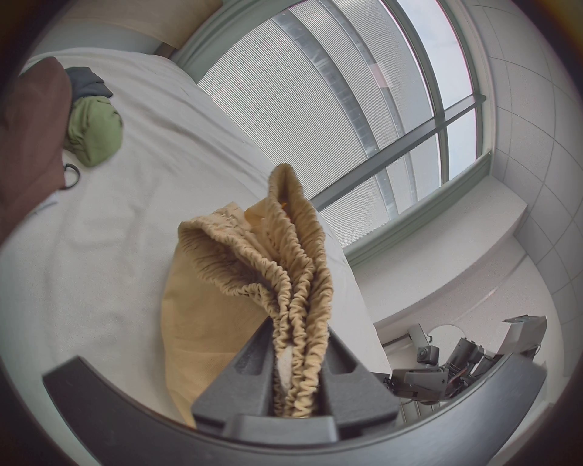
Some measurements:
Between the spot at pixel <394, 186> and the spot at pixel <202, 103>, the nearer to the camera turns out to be the spot at pixel <202, 103>.
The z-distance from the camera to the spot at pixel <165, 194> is 20.7 centimeters.
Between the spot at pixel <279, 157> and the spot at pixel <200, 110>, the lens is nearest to the spot at pixel <200, 110>.
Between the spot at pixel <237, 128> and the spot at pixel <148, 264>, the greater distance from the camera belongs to the spot at pixel <237, 128>.
